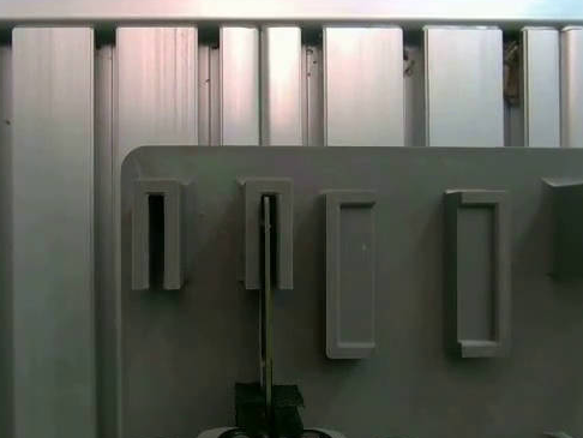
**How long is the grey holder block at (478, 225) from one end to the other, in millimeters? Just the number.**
58

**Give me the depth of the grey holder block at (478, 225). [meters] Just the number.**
0.168

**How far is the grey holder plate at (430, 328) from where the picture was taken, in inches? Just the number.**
6.9

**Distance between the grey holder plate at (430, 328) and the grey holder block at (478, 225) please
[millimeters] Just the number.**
42

